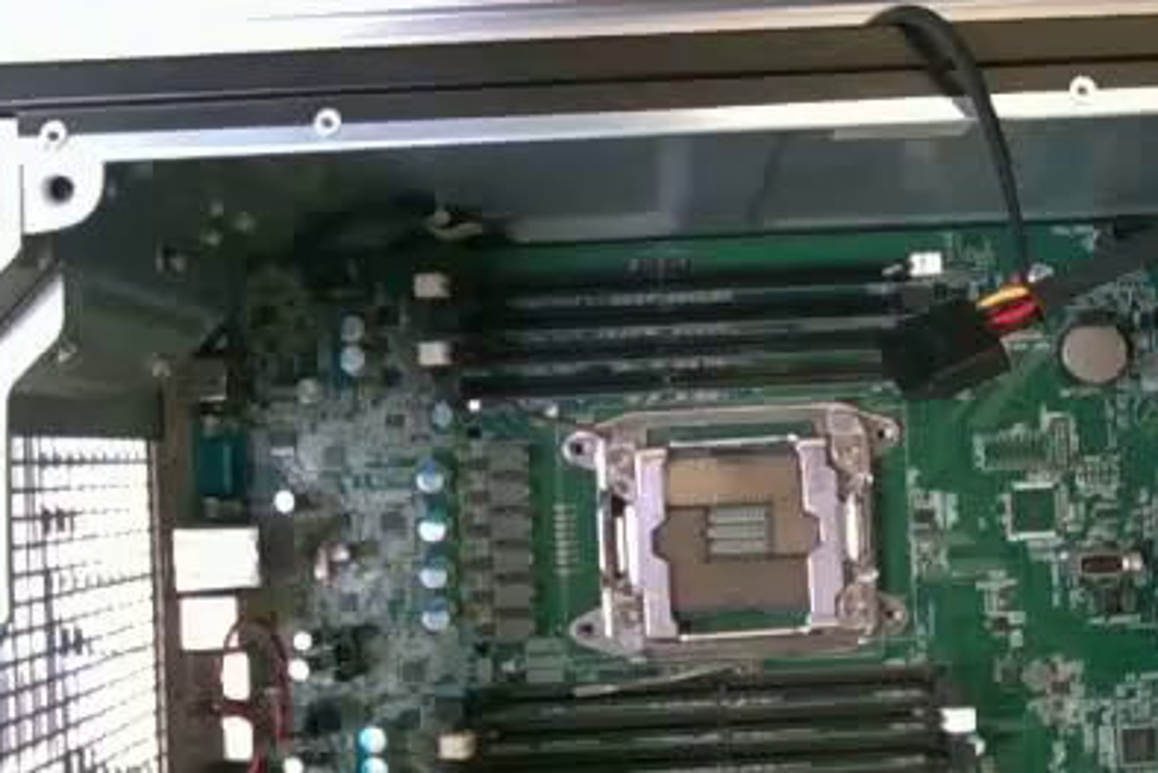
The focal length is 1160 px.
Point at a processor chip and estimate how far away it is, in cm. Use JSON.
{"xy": [739, 554], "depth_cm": 35.6}
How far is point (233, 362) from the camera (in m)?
0.349
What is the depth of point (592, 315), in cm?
35.9
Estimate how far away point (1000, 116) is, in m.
0.212
